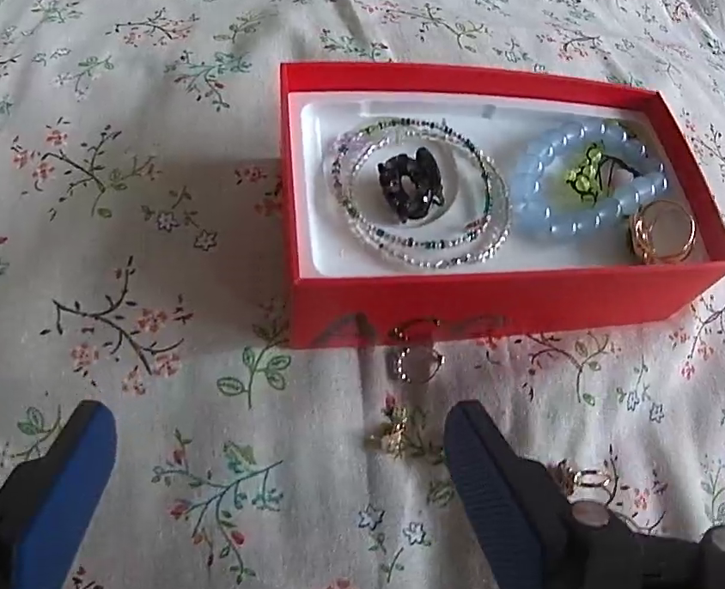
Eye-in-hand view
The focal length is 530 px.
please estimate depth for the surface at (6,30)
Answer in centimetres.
around 25.7 centimetres
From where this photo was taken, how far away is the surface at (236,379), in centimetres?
around 18.8 centimetres
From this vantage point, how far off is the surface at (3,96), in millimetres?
around 223 millimetres
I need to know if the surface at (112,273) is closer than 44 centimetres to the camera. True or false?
true
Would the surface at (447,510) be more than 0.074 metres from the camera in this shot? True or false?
true
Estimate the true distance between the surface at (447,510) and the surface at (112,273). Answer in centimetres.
around 15.7 centimetres
